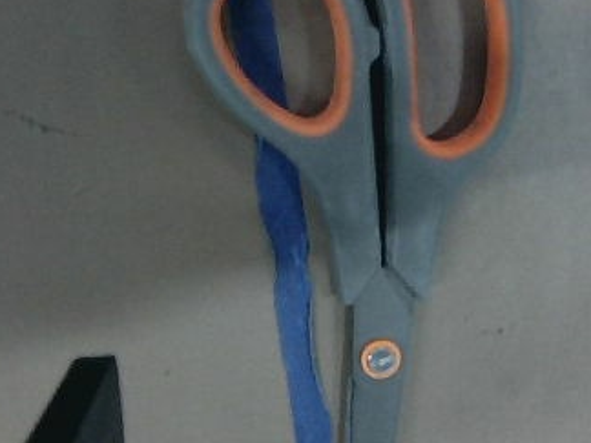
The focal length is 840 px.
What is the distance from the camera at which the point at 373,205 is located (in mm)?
205

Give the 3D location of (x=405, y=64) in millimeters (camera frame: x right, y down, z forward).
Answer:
(26, -37, 196)

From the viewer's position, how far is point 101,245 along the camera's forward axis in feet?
0.663

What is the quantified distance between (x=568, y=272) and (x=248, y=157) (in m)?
0.091

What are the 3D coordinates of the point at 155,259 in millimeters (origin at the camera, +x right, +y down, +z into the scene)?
(-34, 9, 205)

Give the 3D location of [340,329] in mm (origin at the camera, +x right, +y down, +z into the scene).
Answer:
(11, 27, 217)

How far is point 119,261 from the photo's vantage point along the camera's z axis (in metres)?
0.204

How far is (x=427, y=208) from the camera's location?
0.208 meters

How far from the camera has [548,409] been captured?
232 mm

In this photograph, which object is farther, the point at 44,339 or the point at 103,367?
the point at 44,339

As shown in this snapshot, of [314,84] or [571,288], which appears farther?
[571,288]

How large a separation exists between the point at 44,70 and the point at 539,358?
0.479 ft

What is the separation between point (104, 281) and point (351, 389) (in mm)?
68

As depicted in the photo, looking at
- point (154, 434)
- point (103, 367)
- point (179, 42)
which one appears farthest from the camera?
point (154, 434)

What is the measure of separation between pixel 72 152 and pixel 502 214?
108 millimetres

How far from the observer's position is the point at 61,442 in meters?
0.113

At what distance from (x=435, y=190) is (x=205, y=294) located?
0.062 meters

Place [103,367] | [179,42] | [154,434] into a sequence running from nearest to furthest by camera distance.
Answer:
[103,367] < [179,42] < [154,434]

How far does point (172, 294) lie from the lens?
0.208m

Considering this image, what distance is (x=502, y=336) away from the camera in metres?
0.225

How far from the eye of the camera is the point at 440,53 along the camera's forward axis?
8.02 inches

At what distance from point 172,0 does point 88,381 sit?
96mm

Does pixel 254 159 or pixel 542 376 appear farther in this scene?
pixel 542 376
